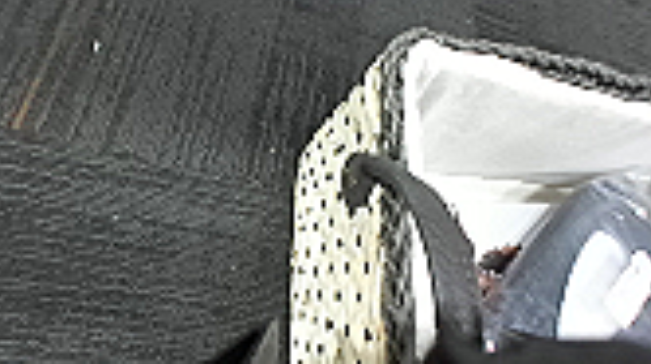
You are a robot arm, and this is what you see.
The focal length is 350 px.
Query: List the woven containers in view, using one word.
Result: Basket
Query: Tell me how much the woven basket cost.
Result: I can't tell the basket's price from a photo.
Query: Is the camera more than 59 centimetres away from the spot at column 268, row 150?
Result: No
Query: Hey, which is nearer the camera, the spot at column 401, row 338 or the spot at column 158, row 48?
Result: The spot at column 401, row 338
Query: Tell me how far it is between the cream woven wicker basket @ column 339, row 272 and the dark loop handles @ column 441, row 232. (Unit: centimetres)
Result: 11.2 centimetres
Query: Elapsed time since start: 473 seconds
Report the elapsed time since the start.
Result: The elapsed time since the start is 473 seconds.
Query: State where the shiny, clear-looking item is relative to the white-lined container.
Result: Inside the white-lined container
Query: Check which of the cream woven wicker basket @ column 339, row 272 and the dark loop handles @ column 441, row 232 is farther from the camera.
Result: The cream woven wicker basket
